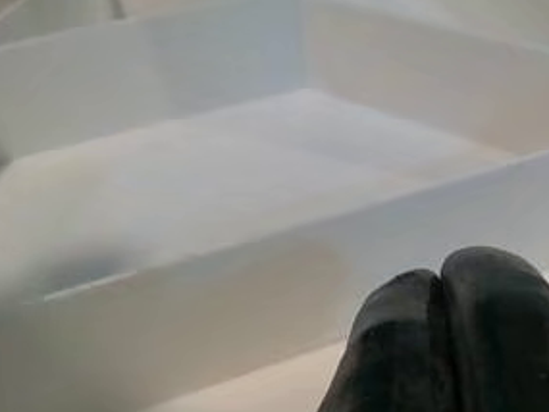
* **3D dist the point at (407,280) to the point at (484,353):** 2.3 cm.
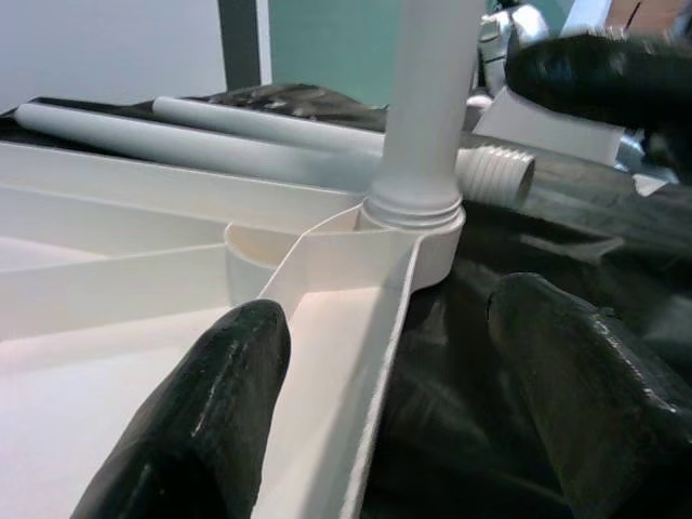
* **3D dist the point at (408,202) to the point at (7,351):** 18.5 cm.
